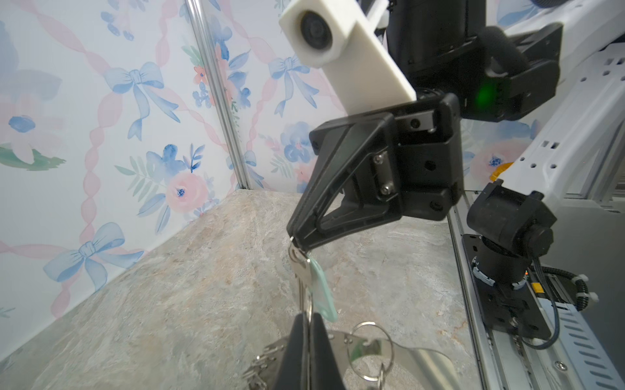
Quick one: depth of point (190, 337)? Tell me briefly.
Point (190, 337) has a depth from the camera of 35.3 centimeters.
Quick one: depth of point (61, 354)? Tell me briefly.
Point (61, 354) has a depth from the camera of 36.2 centimeters.
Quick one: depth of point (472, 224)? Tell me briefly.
Point (472, 224) has a depth from the camera of 33.3 centimeters.
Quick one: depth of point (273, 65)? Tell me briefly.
Point (273, 65) has a depth from the camera of 64.9 centimeters.
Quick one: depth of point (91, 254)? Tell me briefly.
Point (91, 254) has a depth from the camera of 49.5 centimeters.
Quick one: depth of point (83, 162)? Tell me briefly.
Point (83, 162) has a depth from the camera of 47.4 centimeters.
